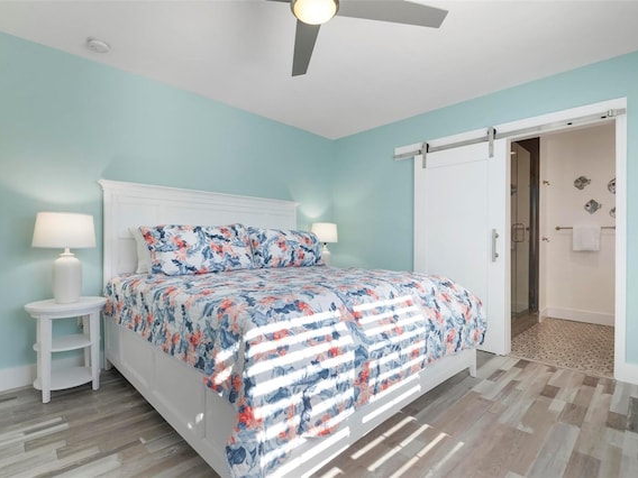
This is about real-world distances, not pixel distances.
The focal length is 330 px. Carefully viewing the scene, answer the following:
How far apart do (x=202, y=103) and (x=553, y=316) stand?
5036 millimetres

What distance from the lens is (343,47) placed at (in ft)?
8.03

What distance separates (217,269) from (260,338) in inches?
62.3

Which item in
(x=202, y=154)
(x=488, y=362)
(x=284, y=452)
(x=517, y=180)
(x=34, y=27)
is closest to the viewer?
(x=284, y=452)

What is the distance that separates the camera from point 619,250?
2.50 meters

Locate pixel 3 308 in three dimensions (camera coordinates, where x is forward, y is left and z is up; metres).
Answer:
(2.33, 2.21, -0.48)

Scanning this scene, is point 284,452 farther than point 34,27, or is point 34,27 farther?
point 34,27

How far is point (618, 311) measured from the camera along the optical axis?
2.51 m

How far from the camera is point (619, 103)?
2493 millimetres

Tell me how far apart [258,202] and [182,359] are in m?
2.40

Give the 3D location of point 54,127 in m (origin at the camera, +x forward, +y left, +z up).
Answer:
(2.52, 2.00, 0.85)

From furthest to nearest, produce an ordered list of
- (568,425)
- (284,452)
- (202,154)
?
(202,154), (568,425), (284,452)

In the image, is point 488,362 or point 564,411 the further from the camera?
point 488,362

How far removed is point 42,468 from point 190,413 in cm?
71

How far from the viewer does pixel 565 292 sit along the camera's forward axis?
14.2ft

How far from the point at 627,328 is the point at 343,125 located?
3348mm

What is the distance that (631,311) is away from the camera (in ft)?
8.07

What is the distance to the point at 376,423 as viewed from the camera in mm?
1670

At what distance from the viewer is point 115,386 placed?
2.37 meters

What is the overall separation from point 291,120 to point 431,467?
142 inches

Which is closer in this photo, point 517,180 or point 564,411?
point 564,411

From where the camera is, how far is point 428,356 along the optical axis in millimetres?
1941

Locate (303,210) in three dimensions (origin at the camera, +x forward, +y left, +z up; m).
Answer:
(4.34, 0.20, 0.38)
